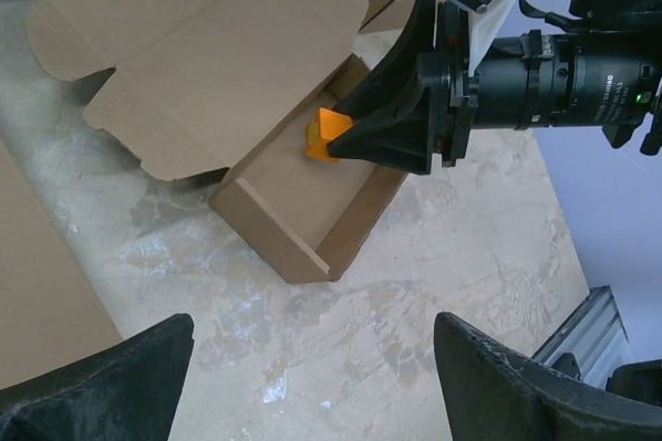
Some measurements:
**Looking at the gripper, is the box at (224, 64) off to its left or its right? Use a full sentence.**
With respect to the fingers, the box at (224, 64) is located on the left.

**Measured only along the gripper's pointing direction, how far away from the fingertips is the box at (224, 64)? Use a full sentence.**
Only counting the approach direction, the box at (224, 64) is forward of the fingertip plane by 21.7cm.

